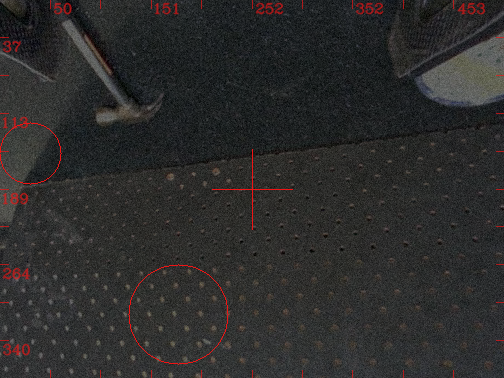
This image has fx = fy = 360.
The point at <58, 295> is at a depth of 352 millimetres.
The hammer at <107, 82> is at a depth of 273 millimetres.
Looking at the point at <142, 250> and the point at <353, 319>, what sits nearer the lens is the point at <353, 319>.
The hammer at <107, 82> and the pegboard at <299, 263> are 218 millimetres apart.
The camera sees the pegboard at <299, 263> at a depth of 316 millimetres.
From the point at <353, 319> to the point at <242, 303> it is 91 millimetres.
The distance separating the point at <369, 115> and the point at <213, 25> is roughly 157 millimetres.
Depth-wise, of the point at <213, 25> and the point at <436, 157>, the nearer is the point at <213, 25>.
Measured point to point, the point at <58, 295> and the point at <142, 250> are 99 millimetres apart.
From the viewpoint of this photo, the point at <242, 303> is 313 millimetres away.
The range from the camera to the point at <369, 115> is 318 millimetres.
